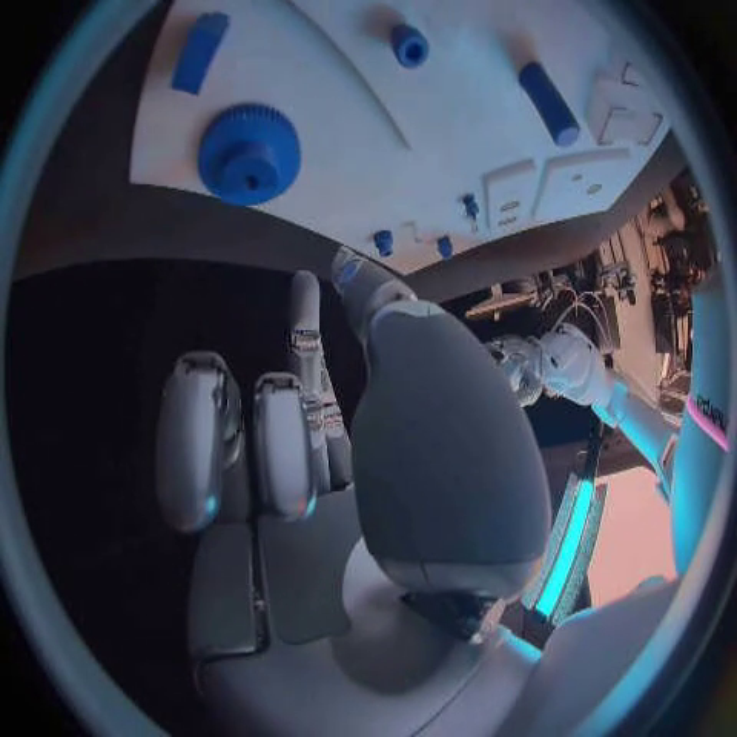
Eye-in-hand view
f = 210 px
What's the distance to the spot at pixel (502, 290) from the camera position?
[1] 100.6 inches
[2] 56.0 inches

2

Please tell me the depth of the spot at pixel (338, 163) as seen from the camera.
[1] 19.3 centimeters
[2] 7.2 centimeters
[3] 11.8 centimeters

3

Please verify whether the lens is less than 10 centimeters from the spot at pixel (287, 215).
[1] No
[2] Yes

1

